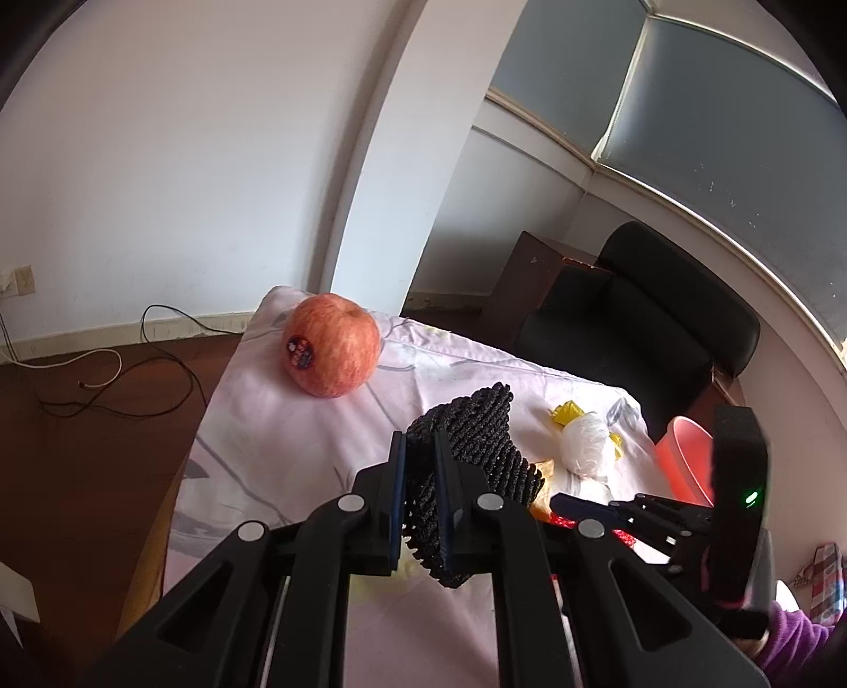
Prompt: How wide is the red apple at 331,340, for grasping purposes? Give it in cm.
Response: Best guess: 7.8 cm.

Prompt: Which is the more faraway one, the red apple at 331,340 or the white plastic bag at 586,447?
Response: It would be the white plastic bag.

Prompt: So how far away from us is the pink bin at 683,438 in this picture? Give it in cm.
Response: It's roughly 41.0 cm from the lens.

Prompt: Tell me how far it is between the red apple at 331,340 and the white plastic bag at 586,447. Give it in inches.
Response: approx 9.5 in

